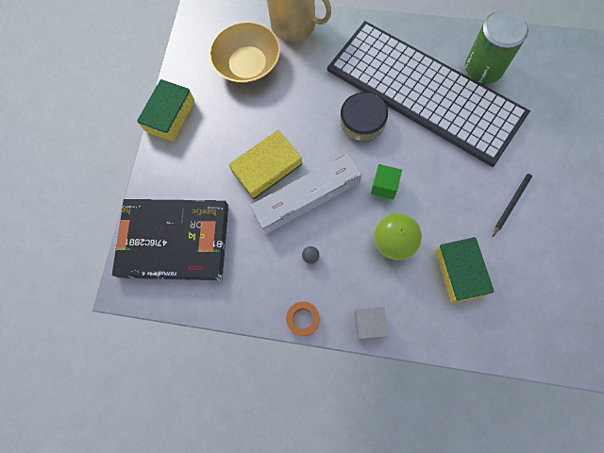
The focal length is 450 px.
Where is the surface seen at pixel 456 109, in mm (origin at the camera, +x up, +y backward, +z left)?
(211, -807, -280)

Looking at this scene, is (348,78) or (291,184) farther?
(348,78)

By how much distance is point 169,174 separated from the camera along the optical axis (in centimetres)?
81.8

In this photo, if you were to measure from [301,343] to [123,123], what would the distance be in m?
1.566

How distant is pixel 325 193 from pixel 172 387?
117.9cm

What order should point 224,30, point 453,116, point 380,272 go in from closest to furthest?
point 380,272 < point 453,116 < point 224,30

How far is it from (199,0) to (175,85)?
9.20 inches

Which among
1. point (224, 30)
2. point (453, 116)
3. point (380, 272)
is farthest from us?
point (224, 30)

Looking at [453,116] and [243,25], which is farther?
[243,25]

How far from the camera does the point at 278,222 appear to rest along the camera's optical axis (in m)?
0.754

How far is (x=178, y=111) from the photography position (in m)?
0.815

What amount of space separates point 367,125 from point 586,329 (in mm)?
485

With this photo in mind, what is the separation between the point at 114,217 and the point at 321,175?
1.310 meters

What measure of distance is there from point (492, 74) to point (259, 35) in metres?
0.444

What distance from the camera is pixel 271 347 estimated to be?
162.8cm

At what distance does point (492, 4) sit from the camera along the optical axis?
200.4cm

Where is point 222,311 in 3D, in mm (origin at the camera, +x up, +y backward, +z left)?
(-142, -742, 133)

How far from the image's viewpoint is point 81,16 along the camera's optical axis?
6.892 ft

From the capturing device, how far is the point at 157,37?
6.710ft

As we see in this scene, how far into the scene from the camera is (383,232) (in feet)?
2.303

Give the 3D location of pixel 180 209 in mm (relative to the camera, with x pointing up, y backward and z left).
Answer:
(30, -769, 209)

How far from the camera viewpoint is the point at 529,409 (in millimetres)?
1527
